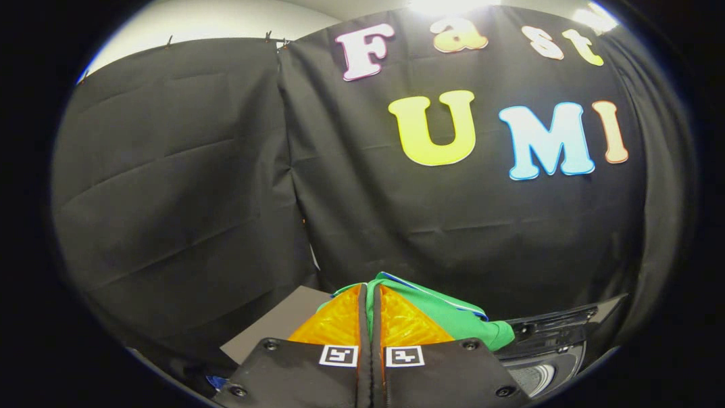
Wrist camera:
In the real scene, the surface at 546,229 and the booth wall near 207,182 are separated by 1.284 metres, point to point.
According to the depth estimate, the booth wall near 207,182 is 0.656 metres from the camera.
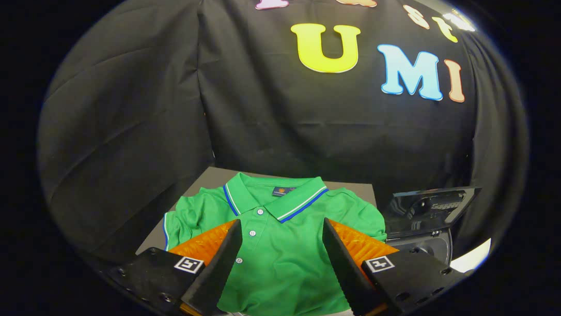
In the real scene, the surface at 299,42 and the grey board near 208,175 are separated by 0.719 metres, point to point.
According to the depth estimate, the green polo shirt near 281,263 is 0.163 metres from the camera.
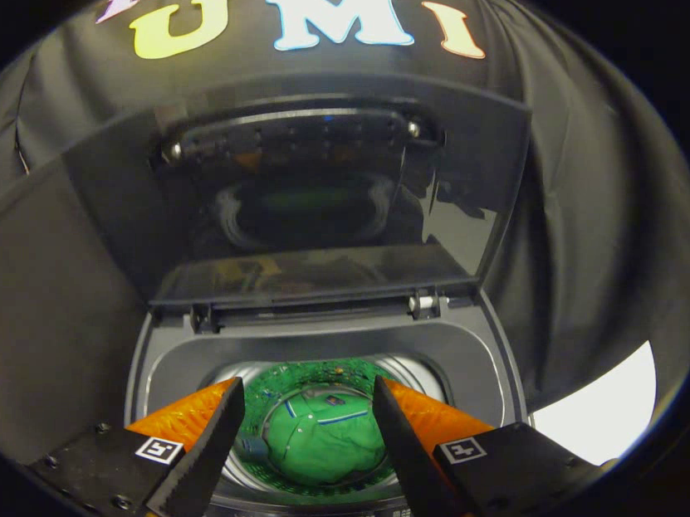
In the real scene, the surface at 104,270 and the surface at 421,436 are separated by 0.305 metres, point to point.
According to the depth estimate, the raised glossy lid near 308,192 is 0.182 metres from the camera.
